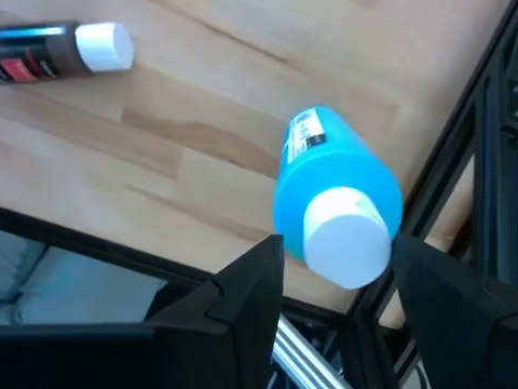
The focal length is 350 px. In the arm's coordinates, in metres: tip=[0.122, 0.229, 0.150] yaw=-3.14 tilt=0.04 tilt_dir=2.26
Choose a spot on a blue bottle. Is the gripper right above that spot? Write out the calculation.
Blue bottle: at (338, 198)
Spot straight below the gripper: (347, 251)
Offset right in the image ≈ -0.002 m
Offset up in the image ≈ 0.014 m
Image right, in the arm's axes = (cos(yaw), sin(yaw)) = (cos(-3.14), sin(-3.14)) = (-1.000, -0.002)
Image up, in the arm's axes = (-sin(yaw), cos(yaw)) = (0.002, -1.000)
Move = offset right × image right + offset up × image up = -0.002 × (-1.000, -0.002) + 0.014 × (0.002, -1.000) = (0.002, -0.014) m
Target = tip + move = (0.122, 0.229) + (0.002, -0.014) = (0.124, 0.215) m
Length of the move = √(0.002² + (-0.014)²) = 0.014 m
Lined up (within 0.02 m)? 0.014 < 0.02, so yes
